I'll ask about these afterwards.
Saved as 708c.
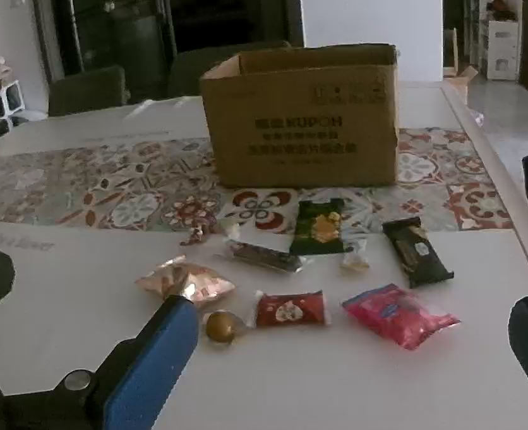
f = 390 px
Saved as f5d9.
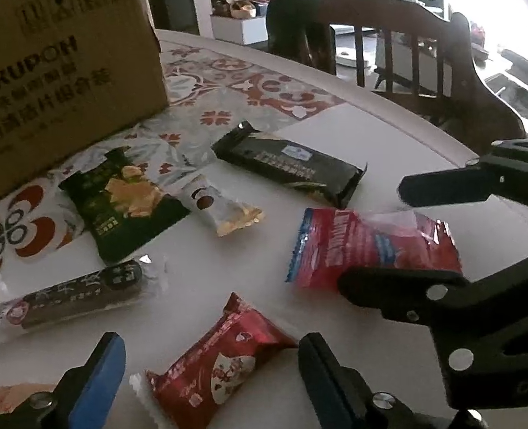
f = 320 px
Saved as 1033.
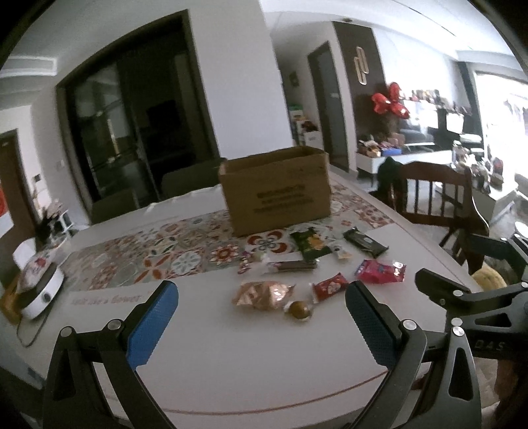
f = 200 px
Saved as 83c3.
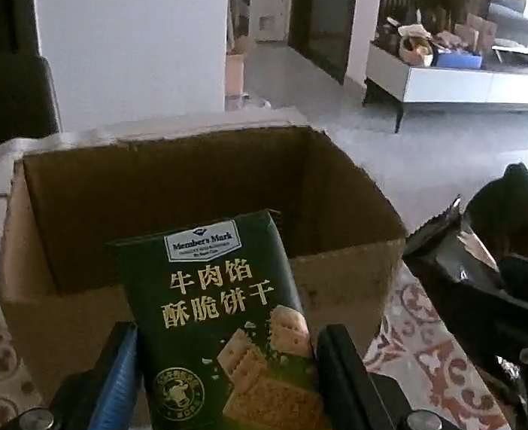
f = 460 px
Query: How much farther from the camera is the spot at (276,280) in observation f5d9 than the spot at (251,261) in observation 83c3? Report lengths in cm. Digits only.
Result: 2.3
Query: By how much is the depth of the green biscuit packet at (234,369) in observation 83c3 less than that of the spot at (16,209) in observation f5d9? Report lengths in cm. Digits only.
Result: 7.8
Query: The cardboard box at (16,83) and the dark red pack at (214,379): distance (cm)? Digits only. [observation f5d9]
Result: 22.1
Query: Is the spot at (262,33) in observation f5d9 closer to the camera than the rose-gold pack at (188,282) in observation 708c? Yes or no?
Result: No.
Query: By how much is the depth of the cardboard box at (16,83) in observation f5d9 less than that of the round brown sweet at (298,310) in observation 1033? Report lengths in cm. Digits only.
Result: 9.1
